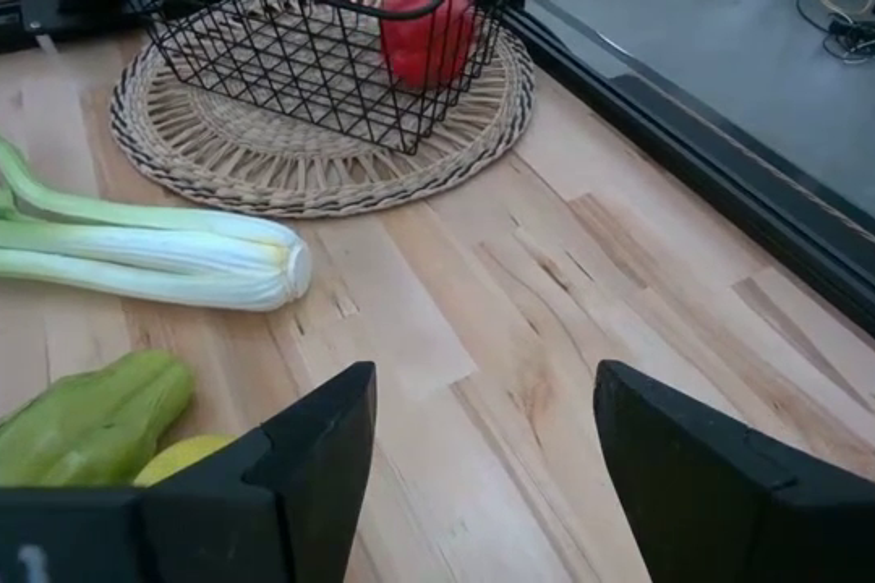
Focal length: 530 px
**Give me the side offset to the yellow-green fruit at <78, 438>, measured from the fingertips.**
For the yellow-green fruit at <78, 438>: 16.4 cm left.

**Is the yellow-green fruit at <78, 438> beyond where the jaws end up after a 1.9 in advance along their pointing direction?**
yes

